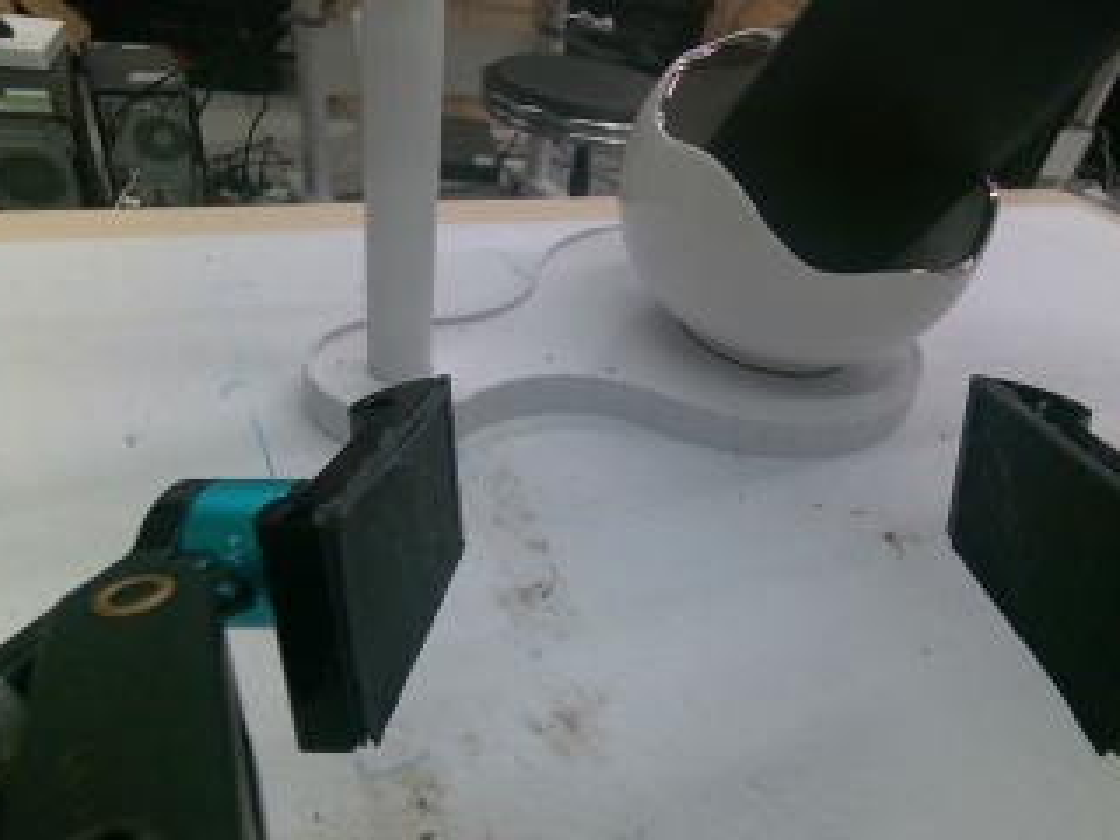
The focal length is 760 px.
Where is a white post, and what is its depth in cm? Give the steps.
Position in the image: (390, 285)
Edges: (365, 192), (435, 192)
Apparent size = 435 − 365 = 70 px
Actual size ≈ 1.9 cm
Distance = focal length × actual size / apparent size = 760 × 1.9 / 70 = 20.6 cm
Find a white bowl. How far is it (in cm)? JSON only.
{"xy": [796, 320], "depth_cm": 25.3}
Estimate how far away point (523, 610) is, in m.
0.20
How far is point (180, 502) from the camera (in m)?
0.08
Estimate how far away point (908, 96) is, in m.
0.22
